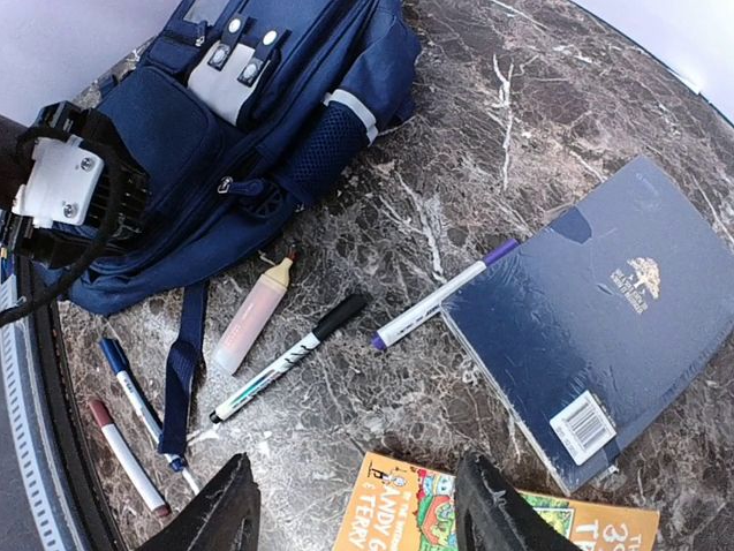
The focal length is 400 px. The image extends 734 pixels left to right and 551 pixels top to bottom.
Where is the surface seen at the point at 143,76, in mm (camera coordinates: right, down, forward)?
(-248, -223, 354)

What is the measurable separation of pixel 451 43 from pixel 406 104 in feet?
0.373

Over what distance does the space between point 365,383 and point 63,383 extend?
0.311 metres

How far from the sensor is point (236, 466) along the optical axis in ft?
0.275

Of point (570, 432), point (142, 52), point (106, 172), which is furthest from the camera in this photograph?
point (142, 52)

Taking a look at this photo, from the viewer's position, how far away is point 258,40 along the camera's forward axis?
11.49 inches

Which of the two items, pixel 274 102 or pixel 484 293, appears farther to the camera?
pixel 274 102

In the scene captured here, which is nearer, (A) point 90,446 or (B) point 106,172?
(B) point 106,172

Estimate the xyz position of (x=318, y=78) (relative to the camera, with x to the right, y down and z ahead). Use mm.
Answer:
(-36, -150, 276)

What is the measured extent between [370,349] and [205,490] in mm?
197

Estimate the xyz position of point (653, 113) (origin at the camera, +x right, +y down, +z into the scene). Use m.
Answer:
(0.280, -0.157, 0.293)

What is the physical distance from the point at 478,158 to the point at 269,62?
18.8cm

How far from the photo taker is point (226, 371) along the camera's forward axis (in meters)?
0.276

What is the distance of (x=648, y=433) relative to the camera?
0.680 ft

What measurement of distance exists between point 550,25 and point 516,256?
0.312m

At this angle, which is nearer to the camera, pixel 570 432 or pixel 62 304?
pixel 570 432

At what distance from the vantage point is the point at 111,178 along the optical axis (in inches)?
6.18

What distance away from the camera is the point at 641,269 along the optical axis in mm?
228

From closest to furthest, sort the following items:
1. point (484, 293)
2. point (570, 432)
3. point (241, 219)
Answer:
point (570, 432)
point (484, 293)
point (241, 219)

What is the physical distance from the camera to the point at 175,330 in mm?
299

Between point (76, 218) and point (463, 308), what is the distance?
0.227 m

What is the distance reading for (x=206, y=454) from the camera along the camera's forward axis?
0.842 ft

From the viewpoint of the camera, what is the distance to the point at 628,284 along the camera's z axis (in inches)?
8.91
